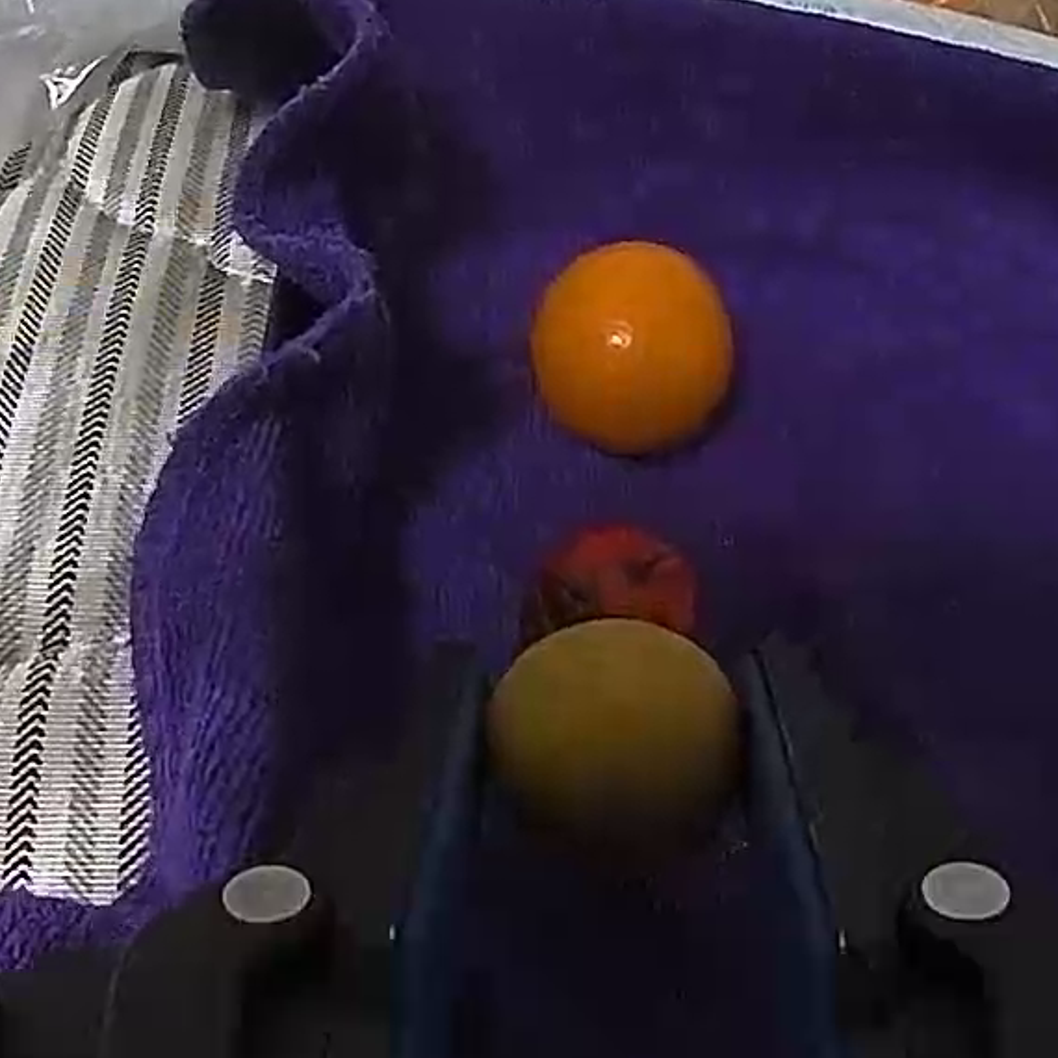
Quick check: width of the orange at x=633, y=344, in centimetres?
3.1cm
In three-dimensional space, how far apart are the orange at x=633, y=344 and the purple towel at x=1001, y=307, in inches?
4.0in
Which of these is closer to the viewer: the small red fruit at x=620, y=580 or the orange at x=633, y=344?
the small red fruit
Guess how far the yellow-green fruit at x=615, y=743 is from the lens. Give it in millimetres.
106mm
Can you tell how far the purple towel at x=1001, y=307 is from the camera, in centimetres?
23.1cm
